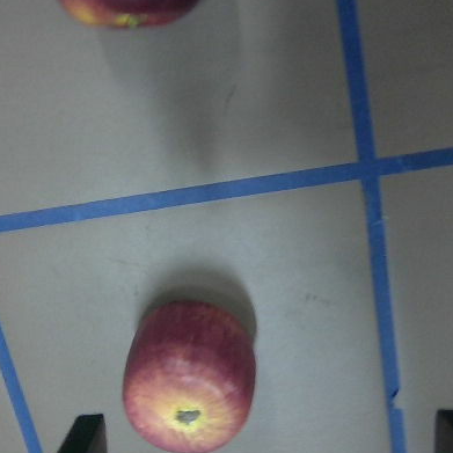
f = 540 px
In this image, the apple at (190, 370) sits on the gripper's left.
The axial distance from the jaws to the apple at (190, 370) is 10.8 cm.
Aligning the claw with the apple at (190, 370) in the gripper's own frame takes 3.1 cm to the left and 2.5 cm down.
